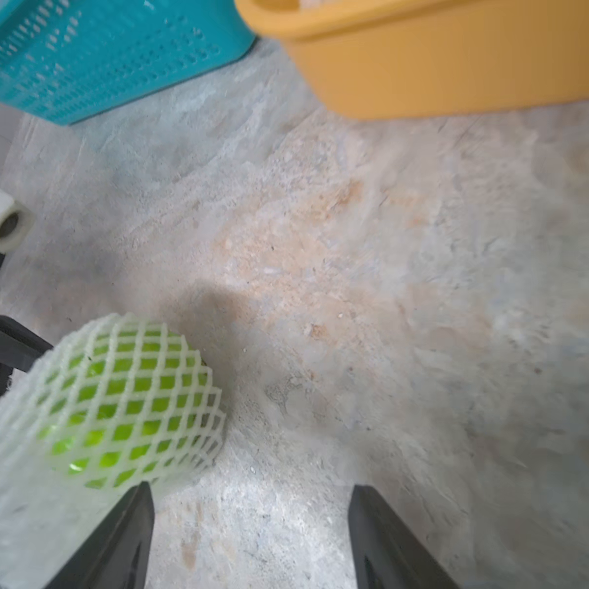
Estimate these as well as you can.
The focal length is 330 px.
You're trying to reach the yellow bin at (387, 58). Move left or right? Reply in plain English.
To reach the yellow bin at (387, 58), the hand has to go right.

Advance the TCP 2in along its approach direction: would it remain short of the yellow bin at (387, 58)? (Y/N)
Y

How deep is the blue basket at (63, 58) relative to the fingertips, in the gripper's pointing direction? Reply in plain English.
Moving straight along its axis, the tool tip reaches the level of the blue basket at (63, 58) after 224mm.

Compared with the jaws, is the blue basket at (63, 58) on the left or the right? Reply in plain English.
Measured against the claw, the blue basket at (63, 58) lies left.

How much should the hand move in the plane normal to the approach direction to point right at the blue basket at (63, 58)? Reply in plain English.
To line the gripper up with the blue basket at (63, 58) in its own frame, it should move 136mm to the left and 134mm up.

